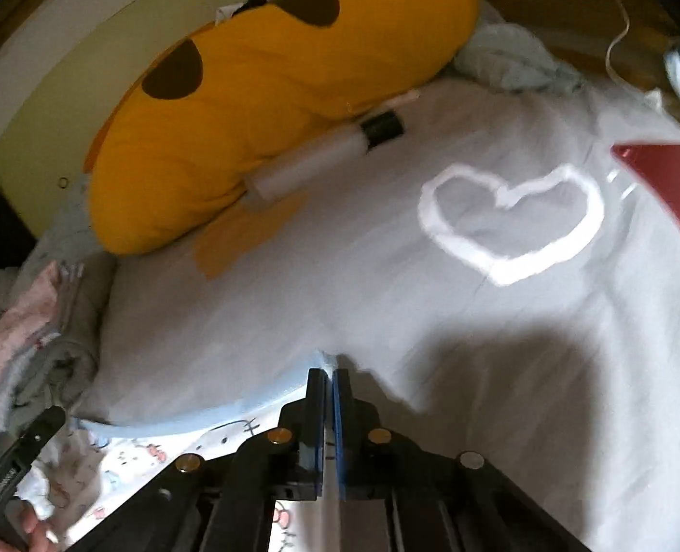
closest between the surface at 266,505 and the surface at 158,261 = surface at 266,505
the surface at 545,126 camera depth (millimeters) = 213
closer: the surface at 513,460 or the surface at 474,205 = surface at 513,460
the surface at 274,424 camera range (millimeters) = 136
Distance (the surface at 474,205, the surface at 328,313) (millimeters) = 121
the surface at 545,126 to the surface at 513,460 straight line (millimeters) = 289
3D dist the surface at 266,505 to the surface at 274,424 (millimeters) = 88
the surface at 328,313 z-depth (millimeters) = 172
